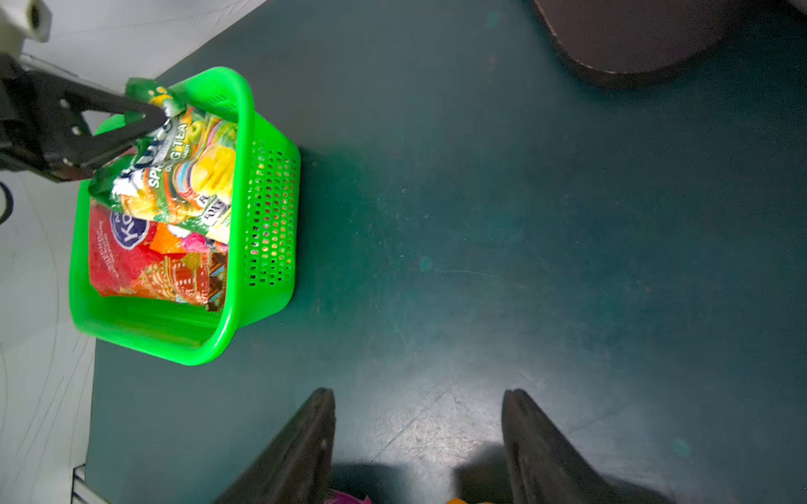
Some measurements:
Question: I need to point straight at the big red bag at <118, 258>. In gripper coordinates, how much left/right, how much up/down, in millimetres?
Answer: 366 left and 81 down

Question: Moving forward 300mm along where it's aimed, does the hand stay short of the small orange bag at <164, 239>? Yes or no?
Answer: No

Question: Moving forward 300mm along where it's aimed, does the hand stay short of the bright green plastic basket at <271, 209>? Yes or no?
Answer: No

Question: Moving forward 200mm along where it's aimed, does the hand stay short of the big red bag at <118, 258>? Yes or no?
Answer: Yes

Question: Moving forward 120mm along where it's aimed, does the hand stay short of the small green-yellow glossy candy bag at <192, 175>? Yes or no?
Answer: Yes

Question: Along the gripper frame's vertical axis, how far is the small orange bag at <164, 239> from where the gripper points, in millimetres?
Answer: 52 down

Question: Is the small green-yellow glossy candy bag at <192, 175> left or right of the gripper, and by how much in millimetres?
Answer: 211 left

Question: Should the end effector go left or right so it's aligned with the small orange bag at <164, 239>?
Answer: left

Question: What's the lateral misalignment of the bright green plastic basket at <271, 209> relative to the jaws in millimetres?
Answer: 145 left

